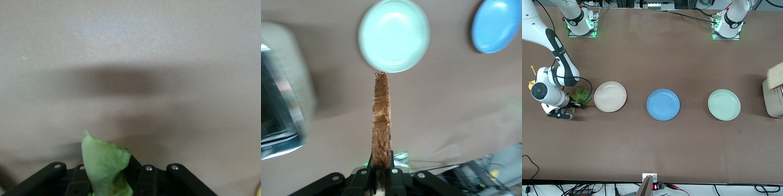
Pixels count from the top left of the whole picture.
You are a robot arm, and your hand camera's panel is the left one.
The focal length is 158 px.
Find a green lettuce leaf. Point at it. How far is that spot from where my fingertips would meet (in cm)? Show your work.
Where the fingertips would meet: pixel (121, 156), depth ≈ 16.4 cm
Green lettuce leaf: pixel (104, 161), depth ≈ 10.6 cm
Forward = object depth - fingertip depth = 10.6 - 16.4 = -5.8 cm
Right of the fingertips ≈ -0.8 cm
Down from the fingertips ≈ -1.8 cm
Distance = sqrt(forward^2 + right^2 + down^2) = sqrt((-5.8)^2 + (-0.8)^2 + (-1.8)^2) = 6.1 cm
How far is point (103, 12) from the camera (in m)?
0.134
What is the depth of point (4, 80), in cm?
14.7
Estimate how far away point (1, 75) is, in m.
0.146
